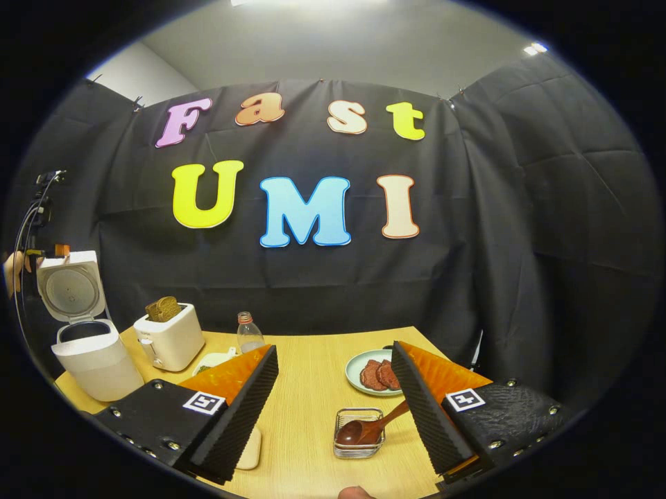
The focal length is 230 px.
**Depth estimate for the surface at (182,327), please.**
Maybe 0.503 metres.

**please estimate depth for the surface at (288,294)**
It's 0.891 metres away.

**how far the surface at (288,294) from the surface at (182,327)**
They're about 0.466 metres apart.

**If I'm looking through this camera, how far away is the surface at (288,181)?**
0.899 metres from the camera.

